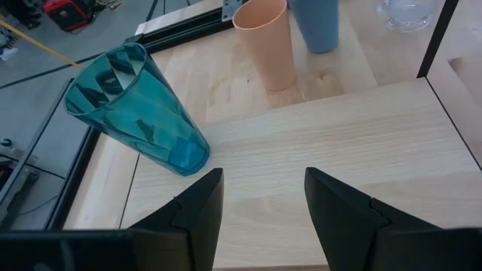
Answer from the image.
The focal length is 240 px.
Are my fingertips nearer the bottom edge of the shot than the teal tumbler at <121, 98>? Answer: Yes.
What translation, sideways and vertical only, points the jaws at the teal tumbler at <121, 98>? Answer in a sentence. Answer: For the TCP to aim directly at the teal tumbler at <121, 98>, the required in-plane correction is 0.110 m left and 0.018 m up.
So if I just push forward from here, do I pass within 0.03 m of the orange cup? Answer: no
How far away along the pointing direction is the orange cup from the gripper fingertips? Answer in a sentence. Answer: Counting only the direction the gripper points, the orange cup is ahead of the jaw tips by 0.273 m.
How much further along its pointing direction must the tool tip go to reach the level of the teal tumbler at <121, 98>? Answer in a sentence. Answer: The remaining forward travel before the fingers are even with the teal tumbler at <121, 98> is 0.100 m.
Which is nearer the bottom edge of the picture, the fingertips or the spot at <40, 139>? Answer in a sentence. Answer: The fingertips are closer to the bottom edge than the spot at <40, 139>.
